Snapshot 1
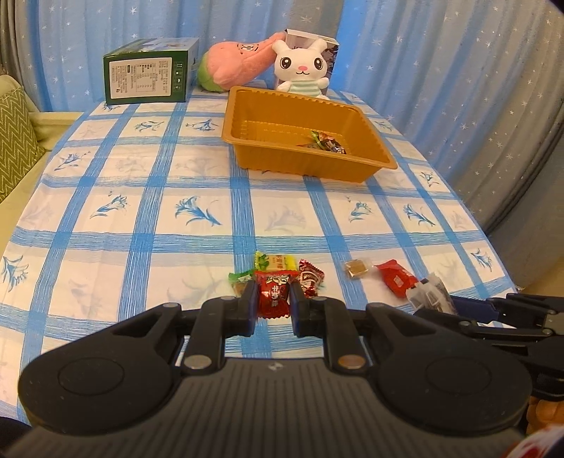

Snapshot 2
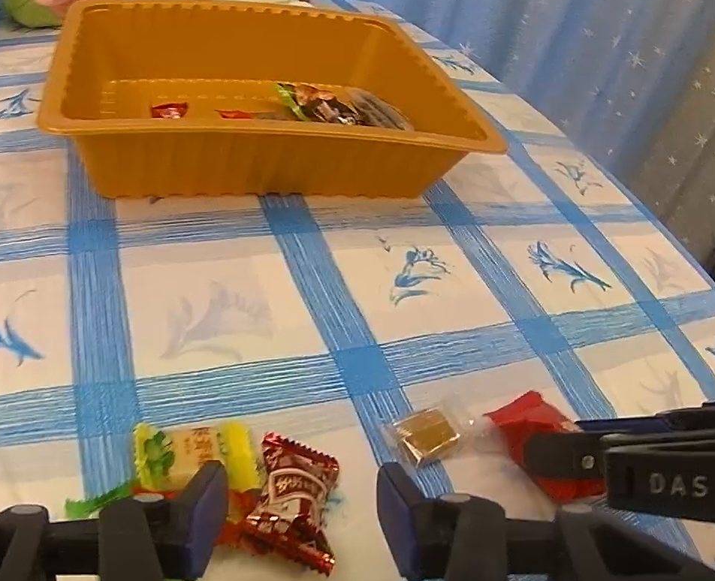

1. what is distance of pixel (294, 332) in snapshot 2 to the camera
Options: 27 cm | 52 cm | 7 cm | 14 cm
27 cm
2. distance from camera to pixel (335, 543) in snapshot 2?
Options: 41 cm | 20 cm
20 cm
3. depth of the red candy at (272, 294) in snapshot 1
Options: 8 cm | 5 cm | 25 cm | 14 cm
14 cm
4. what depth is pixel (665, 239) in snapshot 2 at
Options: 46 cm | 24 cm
46 cm
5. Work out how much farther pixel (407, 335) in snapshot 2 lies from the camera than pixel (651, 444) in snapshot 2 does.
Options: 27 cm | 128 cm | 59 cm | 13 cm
13 cm
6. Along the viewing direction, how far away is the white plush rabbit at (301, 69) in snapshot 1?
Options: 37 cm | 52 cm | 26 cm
52 cm
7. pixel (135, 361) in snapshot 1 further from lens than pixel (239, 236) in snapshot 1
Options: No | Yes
No
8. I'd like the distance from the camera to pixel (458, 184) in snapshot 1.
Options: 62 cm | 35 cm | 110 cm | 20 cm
110 cm
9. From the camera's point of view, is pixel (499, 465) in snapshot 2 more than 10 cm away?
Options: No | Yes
Yes
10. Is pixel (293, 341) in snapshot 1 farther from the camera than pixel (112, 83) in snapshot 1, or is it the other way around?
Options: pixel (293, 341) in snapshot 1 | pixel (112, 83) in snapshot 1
pixel (112, 83) in snapshot 1
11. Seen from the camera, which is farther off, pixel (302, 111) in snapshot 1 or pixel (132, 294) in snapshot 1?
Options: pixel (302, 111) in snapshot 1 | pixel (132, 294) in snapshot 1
pixel (302, 111) in snapshot 1
